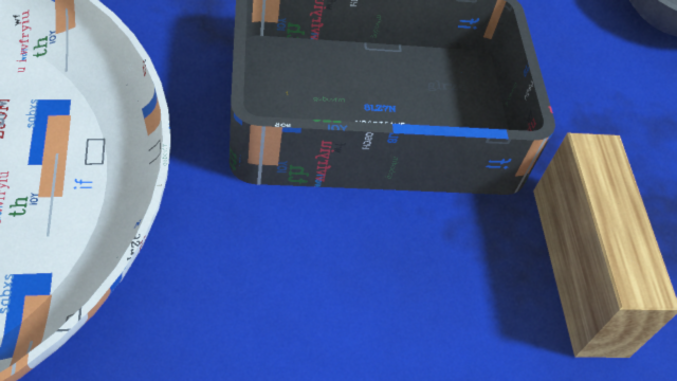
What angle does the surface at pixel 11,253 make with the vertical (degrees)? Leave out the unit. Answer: 90
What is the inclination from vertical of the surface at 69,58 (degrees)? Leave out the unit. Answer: 63
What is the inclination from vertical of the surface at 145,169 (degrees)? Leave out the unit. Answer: 48
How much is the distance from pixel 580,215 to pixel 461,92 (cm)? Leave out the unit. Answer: 9.9
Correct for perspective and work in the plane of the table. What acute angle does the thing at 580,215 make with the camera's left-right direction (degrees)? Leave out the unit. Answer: 87
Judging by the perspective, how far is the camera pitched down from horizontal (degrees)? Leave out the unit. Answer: 53
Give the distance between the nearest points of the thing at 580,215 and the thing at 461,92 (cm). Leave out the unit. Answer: 0.5
